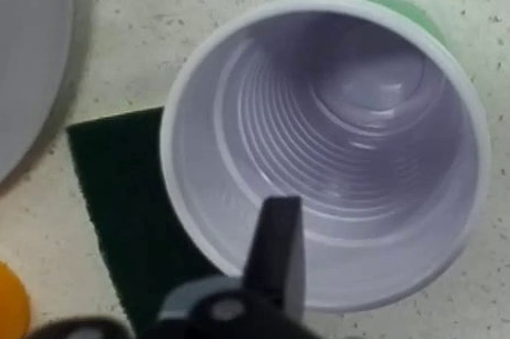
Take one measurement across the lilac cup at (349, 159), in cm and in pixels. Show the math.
Real size ≈ 9.5 cm
Opposite edges: (175, 81), (476, 217)
Size in the image = √((476 - 175)² + (217 - 81)²) = 330 px
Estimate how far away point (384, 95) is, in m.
0.29
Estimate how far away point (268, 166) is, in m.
0.26
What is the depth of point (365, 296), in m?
0.25
